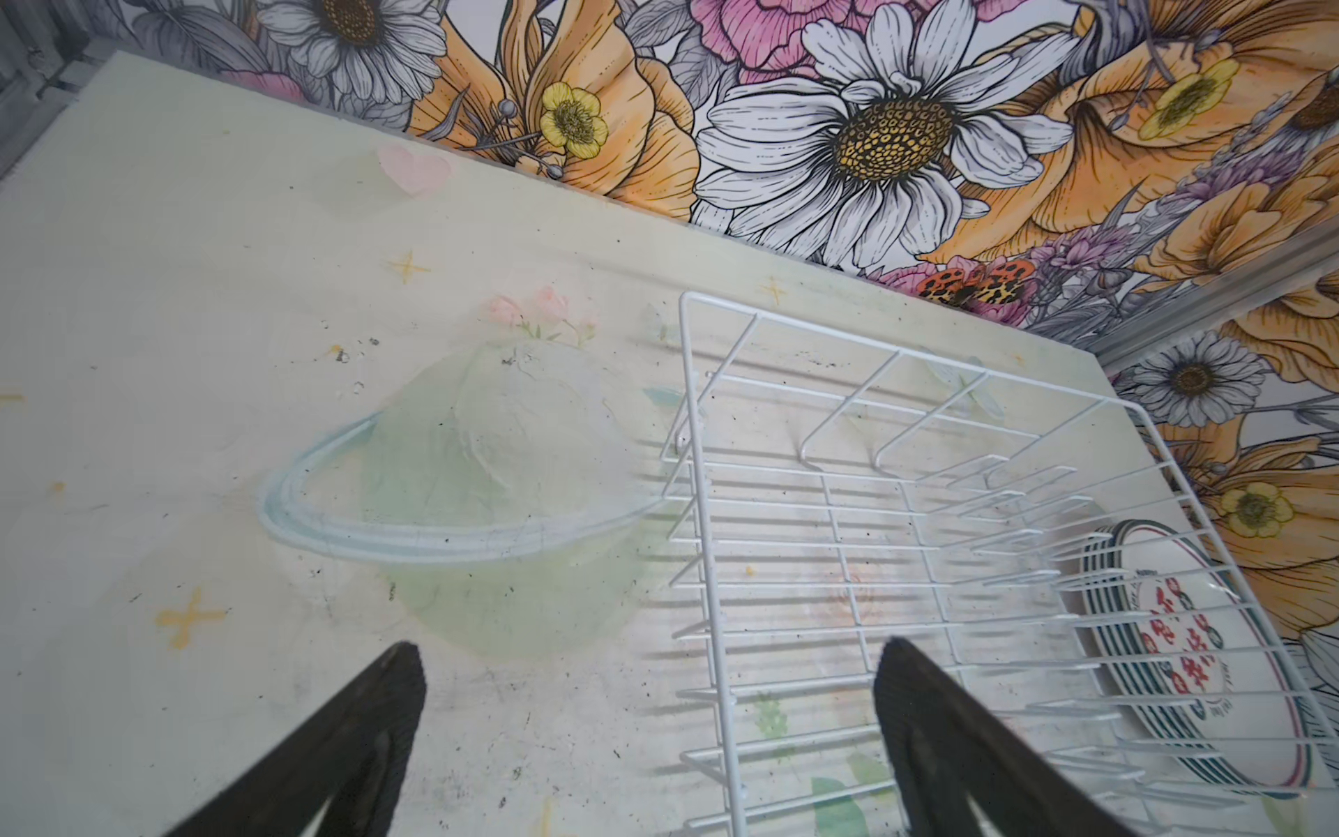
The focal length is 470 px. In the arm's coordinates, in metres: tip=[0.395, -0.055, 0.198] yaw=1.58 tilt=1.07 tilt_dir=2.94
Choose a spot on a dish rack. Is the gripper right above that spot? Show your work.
Dish rack: at (904, 492)
Spot straight below the gripper: (519, 704)
Offset right in the image ~ 0.304 m
Offset up in the image ~ 0.144 m
Image right, in the arm's axes = (cos(yaw), sin(yaw)) = (cos(1.58), sin(1.58)) = (-0.009, 1.000)
Image up, in the arm's axes = (-sin(yaw), cos(yaw)) = (-1.000, -0.009)
Move = offset right * image right + offset up * image up = 0.304 * (-0.009, 1.000) + 0.144 * (-1.000, -0.009) = (-0.147, 0.303) m
Target = tip + move = (0.395, -0.055) + (-0.147, 0.303) = (0.248, 0.248) m
Length of the move = sqrt((-0.147)**2 + 0.303**2) = 0.337 m
Lined up (within 0.02 m)? 0.337 >= 0.02, so no
